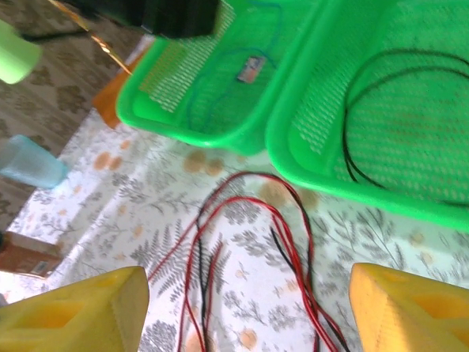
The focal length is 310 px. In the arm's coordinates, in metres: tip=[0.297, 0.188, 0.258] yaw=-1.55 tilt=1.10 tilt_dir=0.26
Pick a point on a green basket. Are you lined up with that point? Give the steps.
Green basket: pixel (421, 136)
Where the gripper would land if lowered vertically: (360, 340)
Offset right in the picture ≈ 0.106 m
Offset up in the picture ≈ 0.189 m
Picture right, in the arm's axes = (cos(yaw), sin(yaw)) = (cos(-1.55), sin(-1.55)) = (0.021, -1.000)
Picture up, in the arm's axes = (-sin(yaw), cos(yaw)) = (1.000, 0.021)
Move = offset right · picture right + offset up · picture up = 0.106 · (0.021, -1.000) + 0.189 · (1.000, 0.021) = (0.191, -0.102) m
Goal = tip + move = (0.297, 0.188) + (0.191, -0.102) = (0.488, 0.086) m
Length of the move = √(0.191² + (-0.102)²) = 0.217 m
Lined up (within 0.02 m)? 0.217 ≥ 0.02, so no
